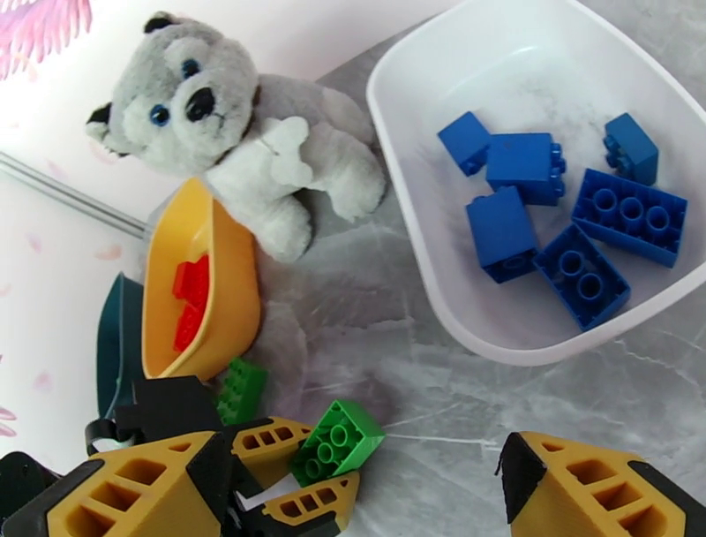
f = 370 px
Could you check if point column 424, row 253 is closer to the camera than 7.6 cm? no
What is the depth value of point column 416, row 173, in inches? ~8.3 in
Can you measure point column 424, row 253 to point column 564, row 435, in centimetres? ~12.0 cm
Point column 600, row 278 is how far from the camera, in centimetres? ~15.1 cm
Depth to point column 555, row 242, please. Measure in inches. ~6.7 in
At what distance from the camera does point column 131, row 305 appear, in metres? ~0.484 m
